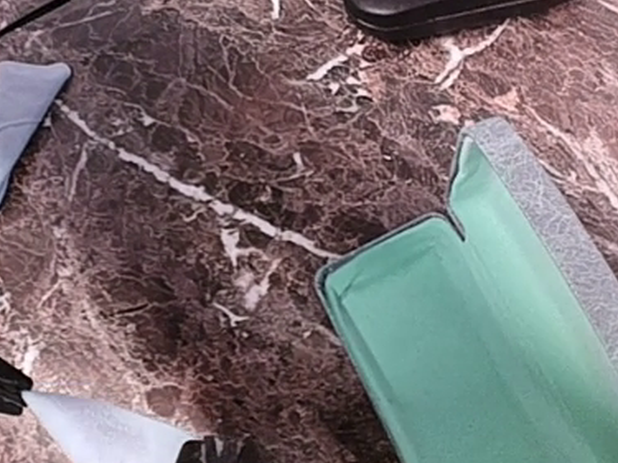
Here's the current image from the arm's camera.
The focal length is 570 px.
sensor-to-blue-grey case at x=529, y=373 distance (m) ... 0.234
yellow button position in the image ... can't see any yellow button
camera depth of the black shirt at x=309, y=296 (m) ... can't see any black shirt
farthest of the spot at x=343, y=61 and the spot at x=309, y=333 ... spot at x=343, y=61
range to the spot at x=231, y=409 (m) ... 0.245
